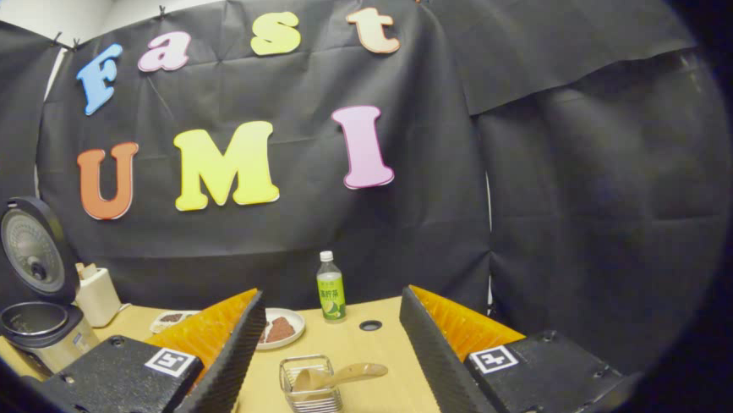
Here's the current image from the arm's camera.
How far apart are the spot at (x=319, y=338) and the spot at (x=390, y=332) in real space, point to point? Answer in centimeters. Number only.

15.7

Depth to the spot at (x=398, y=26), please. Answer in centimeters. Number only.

86.4

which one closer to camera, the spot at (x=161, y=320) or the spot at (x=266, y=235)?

spot at (x=161, y=320)

